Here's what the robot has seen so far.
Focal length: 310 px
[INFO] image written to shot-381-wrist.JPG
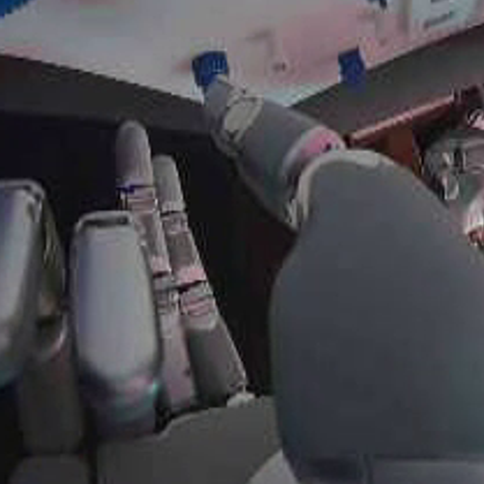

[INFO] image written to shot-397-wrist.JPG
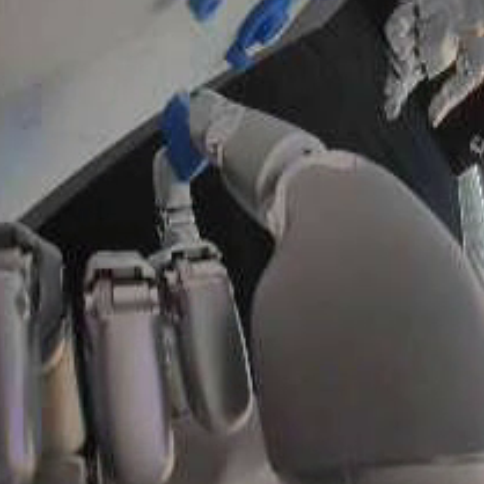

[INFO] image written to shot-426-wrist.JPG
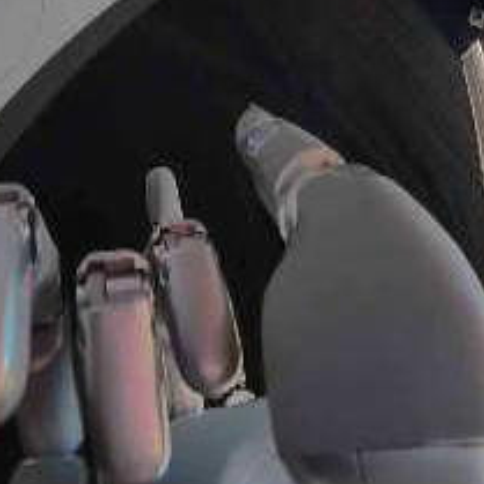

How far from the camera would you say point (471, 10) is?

184.2 cm.

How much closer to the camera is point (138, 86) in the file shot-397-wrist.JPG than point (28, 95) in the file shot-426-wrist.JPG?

6.8 cm.

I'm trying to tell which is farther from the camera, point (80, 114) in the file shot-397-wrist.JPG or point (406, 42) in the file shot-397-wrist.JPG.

Point (406, 42) in the file shot-397-wrist.JPG.

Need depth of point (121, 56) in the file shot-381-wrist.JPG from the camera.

14.6 cm.

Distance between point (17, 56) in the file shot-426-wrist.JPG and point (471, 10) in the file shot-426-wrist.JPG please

296.9 cm.

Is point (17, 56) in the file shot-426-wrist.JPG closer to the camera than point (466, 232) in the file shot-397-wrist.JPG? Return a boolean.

True

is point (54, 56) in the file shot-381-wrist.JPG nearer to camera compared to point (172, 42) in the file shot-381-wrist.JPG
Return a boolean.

True

